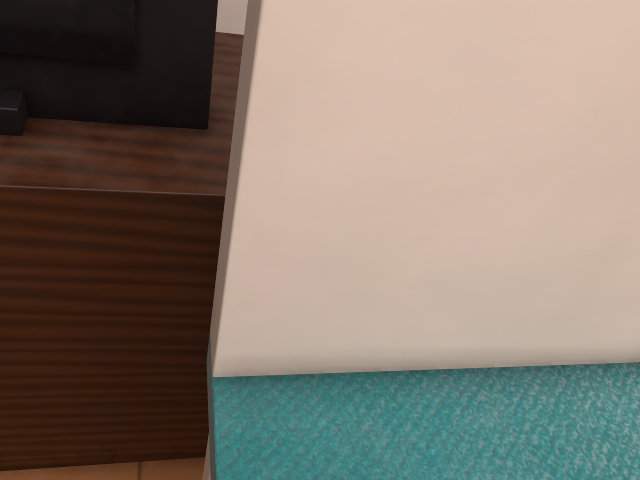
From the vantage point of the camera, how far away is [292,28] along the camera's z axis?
28.1 centimetres

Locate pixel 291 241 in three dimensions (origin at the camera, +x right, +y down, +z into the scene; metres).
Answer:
(-0.019, 0.001, 0.387)

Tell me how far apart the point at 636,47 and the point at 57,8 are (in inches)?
17.23

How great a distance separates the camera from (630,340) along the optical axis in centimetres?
56.0

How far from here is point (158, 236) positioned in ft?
1.873

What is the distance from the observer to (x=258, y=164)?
0.337 metres

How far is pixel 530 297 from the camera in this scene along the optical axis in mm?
480

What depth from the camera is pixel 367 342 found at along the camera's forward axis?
0.489 m

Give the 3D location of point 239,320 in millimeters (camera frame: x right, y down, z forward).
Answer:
(-60, 60, 439)

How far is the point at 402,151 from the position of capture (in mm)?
347

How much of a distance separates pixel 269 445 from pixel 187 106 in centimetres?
33.2

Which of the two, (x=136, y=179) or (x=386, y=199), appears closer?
(x=386, y=199)

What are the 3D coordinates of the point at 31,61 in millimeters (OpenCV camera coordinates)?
(-258, -160, 529)

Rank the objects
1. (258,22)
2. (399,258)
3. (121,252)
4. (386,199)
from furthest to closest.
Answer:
1. (121,252)
2. (399,258)
3. (386,199)
4. (258,22)

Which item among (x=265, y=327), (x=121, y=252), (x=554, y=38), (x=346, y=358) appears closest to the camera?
(x=554, y=38)

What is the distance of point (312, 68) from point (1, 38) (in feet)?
1.147

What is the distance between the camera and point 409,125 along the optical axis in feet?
1.096

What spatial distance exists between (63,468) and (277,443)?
57.1cm

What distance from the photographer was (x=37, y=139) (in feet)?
1.805

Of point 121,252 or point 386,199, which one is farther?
point 121,252

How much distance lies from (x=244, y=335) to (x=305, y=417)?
9.0cm

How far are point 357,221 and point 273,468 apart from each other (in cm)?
20.4

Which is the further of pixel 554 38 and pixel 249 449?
pixel 249 449
